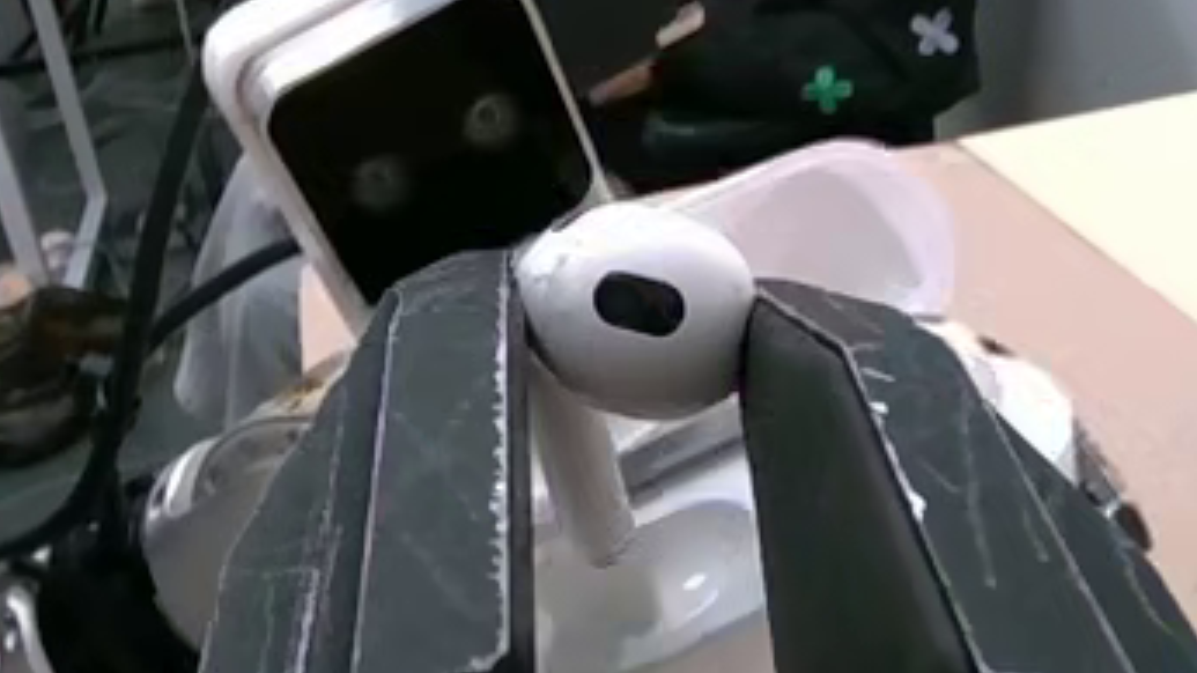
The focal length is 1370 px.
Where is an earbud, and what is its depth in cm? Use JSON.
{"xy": [633, 293], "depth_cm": 9.9}
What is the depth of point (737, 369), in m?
0.100
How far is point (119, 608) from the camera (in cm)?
31.9
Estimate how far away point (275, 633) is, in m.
0.061
